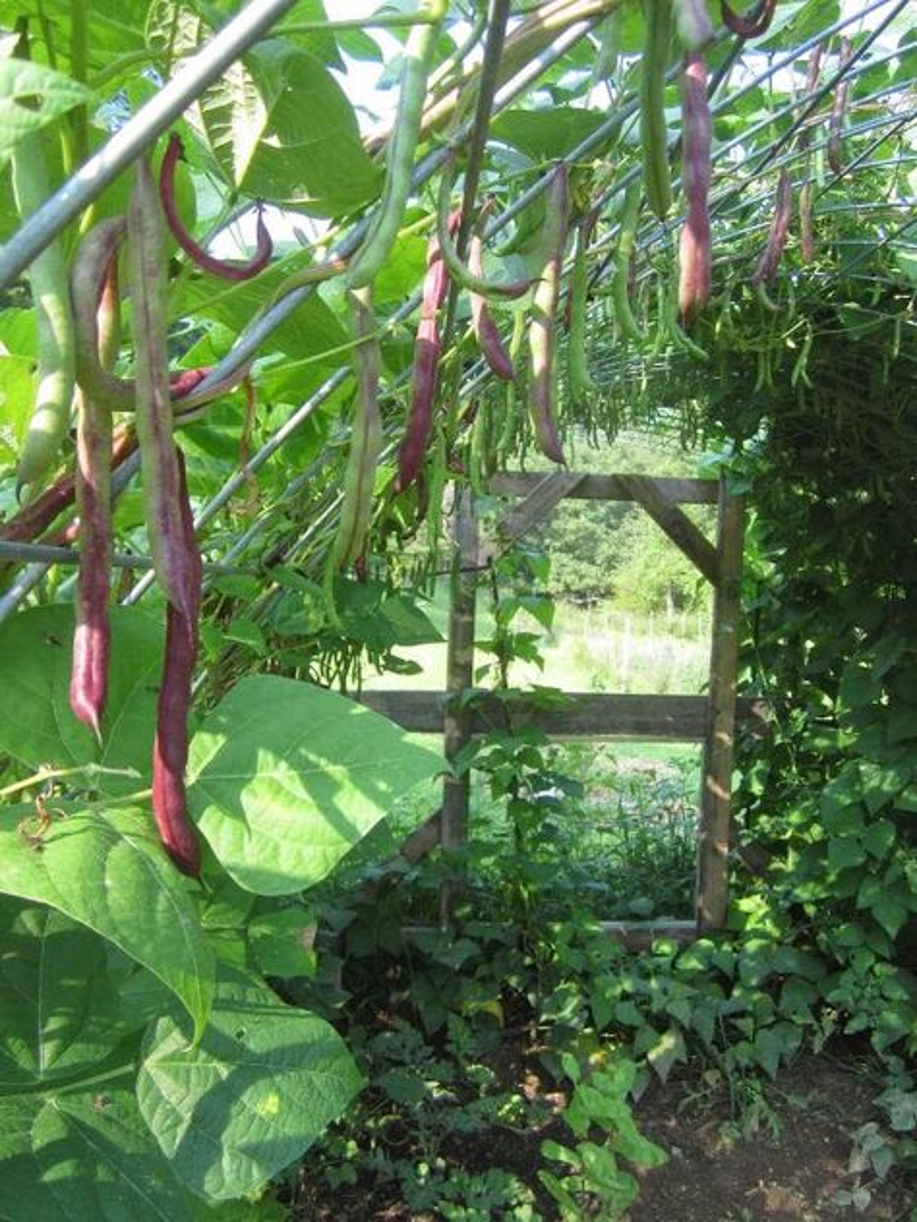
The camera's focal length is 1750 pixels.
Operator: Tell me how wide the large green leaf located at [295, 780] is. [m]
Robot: around 0.093 meters
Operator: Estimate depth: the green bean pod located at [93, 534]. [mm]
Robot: around 624 millimeters
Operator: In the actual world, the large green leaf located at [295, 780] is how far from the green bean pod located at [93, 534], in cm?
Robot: around 12.2 centimeters
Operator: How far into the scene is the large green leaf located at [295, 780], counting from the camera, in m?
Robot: around 0.667 meters
